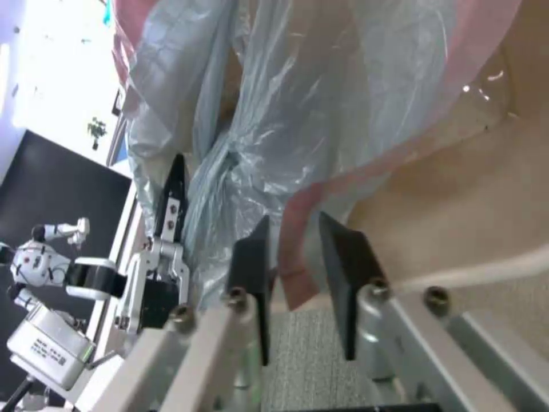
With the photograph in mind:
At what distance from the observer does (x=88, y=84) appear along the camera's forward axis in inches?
182.72

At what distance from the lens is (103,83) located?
4.728m

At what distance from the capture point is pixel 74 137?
4.684 metres

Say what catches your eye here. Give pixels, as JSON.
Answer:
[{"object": "garbage bag", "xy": [297, 103]}, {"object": "trash can", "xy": [458, 189]}]

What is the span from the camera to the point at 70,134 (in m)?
4.655

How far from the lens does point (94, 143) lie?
4811 mm

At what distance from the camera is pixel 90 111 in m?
4.706
